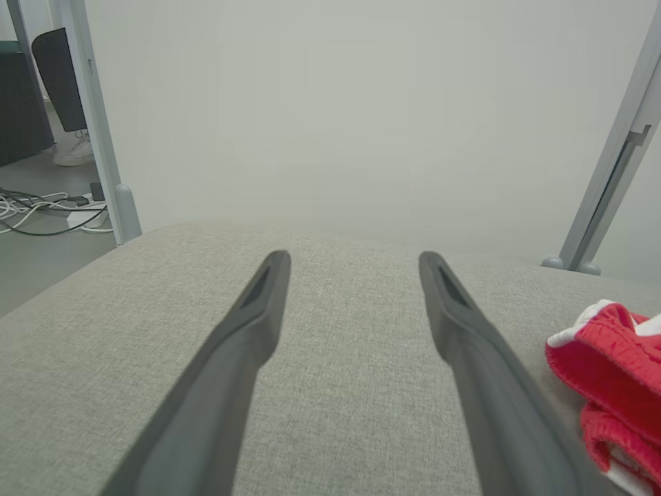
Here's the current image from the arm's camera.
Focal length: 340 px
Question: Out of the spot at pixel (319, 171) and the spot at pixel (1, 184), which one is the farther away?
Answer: The spot at pixel (1, 184), by depth.

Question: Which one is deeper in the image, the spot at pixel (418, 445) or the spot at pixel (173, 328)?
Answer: The spot at pixel (173, 328) is deeper.

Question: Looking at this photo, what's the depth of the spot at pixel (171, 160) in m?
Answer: 0.781 meters, roughly.

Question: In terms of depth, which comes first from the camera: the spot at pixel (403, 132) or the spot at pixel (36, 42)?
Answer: That would be the spot at pixel (403, 132).

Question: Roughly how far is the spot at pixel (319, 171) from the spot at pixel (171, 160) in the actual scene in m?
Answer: Estimated: 0.345 meters.

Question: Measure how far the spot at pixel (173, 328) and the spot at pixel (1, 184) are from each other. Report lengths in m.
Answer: About 1.951 meters apart.

